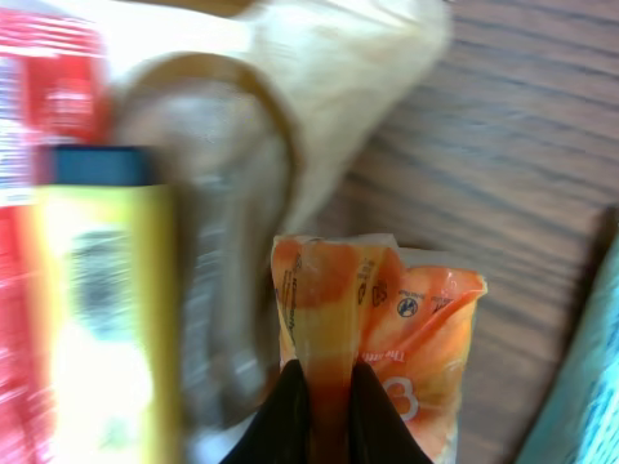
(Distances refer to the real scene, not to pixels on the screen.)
The distance of the spot at pixel column 363, row 141 from the spot at pixel column 488, row 436 is about 10.9 cm.
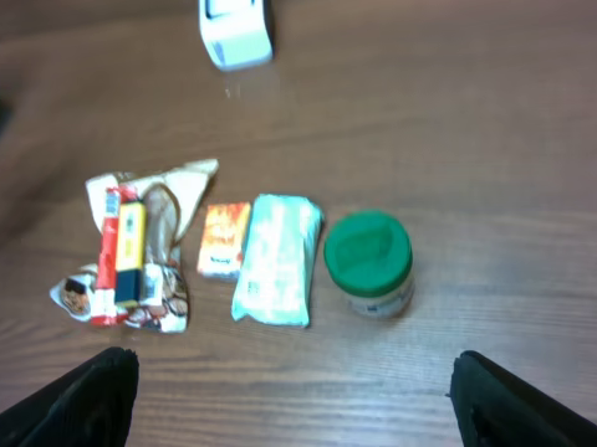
The distance of the spot at pixel column 113, row 266 from the spot at pixel column 541, row 88 is about 48.0 cm.
